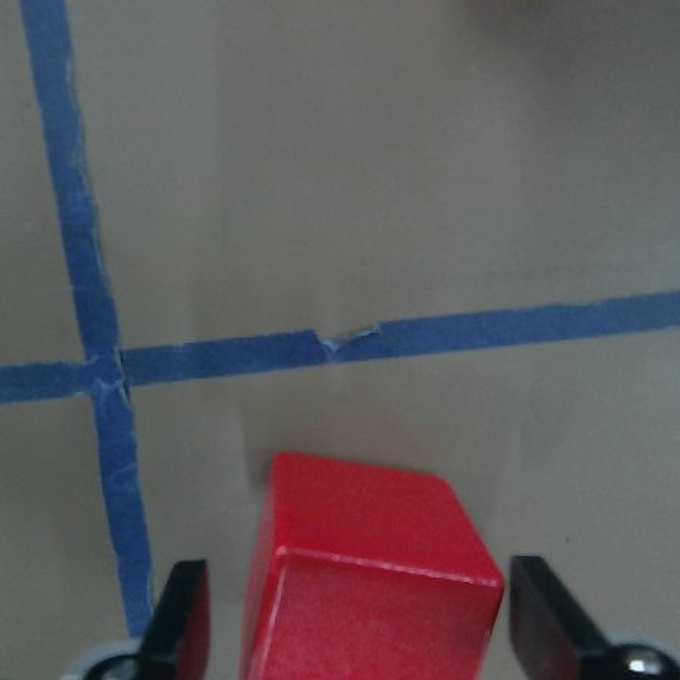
The up/down move of the end effector in its own frame that lines it up with the red block at (378, 584) is 0.5 in up.
The arm's lateral step to align the jaws with the red block at (378, 584) is 0.1 in to the right.
Measured from the camera, the red block at (378, 584) is 5.3 in away.
